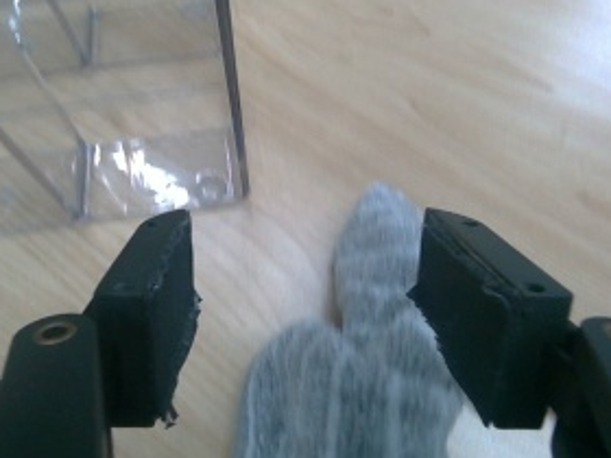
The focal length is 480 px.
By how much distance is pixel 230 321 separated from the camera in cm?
20.0

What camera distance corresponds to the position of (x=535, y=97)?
0.257 m

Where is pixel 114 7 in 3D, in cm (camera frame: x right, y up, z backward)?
(-11.6, 13.5, -27.5)

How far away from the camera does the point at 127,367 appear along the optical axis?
0.071m

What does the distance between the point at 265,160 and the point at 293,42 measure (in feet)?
0.264

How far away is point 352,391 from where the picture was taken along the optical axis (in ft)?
0.591

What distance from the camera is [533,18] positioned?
0.281 meters

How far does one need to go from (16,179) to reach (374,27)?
211mm

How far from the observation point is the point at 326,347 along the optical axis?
0.188 m

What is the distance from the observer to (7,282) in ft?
0.664

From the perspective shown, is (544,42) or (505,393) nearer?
(505,393)

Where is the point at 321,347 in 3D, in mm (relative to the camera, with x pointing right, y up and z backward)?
(6, -47, -189)

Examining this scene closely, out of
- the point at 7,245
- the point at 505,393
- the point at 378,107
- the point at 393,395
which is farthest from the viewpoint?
the point at 378,107

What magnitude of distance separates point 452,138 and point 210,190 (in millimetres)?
124

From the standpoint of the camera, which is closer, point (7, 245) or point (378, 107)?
point (7, 245)

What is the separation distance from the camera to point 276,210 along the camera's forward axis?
8.78 inches

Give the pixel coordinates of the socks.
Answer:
(350,371)
